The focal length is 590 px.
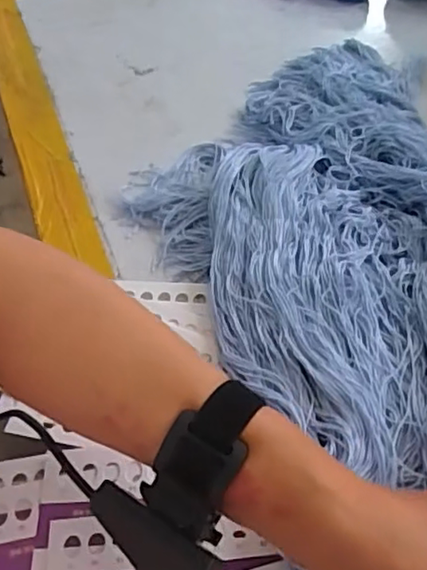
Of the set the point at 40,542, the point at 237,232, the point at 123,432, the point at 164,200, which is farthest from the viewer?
the point at 164,200

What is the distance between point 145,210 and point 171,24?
0.989ft

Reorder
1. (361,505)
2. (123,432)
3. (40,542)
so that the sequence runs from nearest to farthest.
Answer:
(361,505)
(123,432)
(40,542)

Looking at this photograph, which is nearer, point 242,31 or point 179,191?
point 179,191

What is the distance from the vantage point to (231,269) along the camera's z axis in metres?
0.43

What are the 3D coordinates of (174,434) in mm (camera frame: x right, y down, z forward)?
(-17, 67, 268)

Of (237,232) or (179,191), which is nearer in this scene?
(237,232)

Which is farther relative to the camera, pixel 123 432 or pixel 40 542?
pixel 40 542

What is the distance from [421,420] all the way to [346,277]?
106mm

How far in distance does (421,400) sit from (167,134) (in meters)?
0.35

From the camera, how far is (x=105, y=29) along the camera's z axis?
68.5 centimetres

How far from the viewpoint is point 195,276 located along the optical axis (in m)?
0.46

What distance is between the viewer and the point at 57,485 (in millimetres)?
366

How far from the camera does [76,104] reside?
2.029 feet

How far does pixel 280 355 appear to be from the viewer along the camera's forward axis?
0.38m

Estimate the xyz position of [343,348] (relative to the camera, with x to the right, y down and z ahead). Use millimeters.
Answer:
(83, 40, 372)

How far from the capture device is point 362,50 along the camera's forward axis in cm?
62.8

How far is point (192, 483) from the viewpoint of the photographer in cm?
27.0

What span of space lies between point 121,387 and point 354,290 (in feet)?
0.61

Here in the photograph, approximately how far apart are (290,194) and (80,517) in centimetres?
26.8

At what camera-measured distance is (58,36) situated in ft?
2.30

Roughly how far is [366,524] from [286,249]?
0.22 metres

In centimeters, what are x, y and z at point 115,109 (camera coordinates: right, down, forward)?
(-9.8, -17.8, 60.3)
